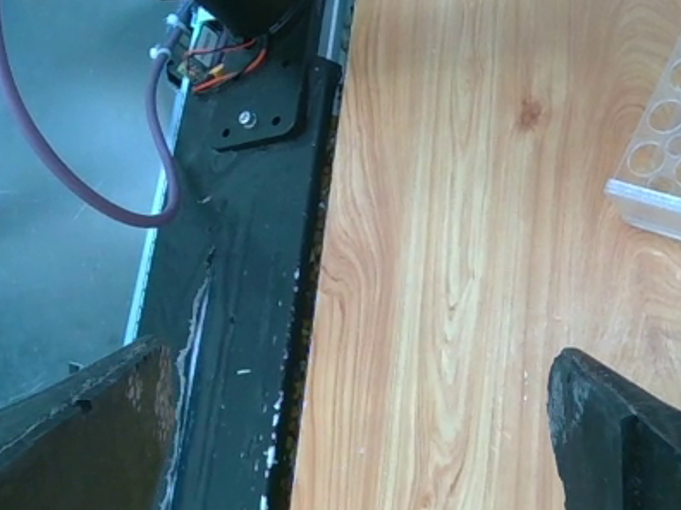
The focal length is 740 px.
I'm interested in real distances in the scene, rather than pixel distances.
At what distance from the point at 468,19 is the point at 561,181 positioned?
0.117m

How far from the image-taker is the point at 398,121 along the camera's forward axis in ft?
1.313

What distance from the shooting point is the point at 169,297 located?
0.454 m

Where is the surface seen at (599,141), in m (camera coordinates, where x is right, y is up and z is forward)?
(0.117, 0.051, 0.327)

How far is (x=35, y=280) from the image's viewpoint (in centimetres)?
54.5

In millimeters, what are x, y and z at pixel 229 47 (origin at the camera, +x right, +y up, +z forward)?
(-70, 133, 481)

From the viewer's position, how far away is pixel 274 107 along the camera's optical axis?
445mm

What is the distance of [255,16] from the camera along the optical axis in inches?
17.73

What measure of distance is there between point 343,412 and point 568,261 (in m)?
0.129

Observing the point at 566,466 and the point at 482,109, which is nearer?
the point at 566,466

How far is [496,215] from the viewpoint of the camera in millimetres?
346

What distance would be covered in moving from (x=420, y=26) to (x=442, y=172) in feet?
0.315

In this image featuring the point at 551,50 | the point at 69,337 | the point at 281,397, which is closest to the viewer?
the point at 551,50

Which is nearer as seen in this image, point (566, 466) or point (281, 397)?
point (566, 466)

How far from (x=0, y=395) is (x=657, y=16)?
0.472m

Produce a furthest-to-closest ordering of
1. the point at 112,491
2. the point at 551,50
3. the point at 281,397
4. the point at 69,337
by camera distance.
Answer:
the point at 69,337 → the point at 281,397 → the point at 551,50 → the point at 112,491

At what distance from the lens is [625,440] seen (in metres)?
0.097

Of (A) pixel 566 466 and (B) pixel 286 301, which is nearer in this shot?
(A) pixel 566 466

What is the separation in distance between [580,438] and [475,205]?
0.243 metres

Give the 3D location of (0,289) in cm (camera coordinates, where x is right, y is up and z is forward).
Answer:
(-25.3, -2.6, 56.7)

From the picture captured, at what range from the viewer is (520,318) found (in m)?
0.321

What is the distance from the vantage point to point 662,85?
0.284 m

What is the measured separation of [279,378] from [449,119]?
161mm
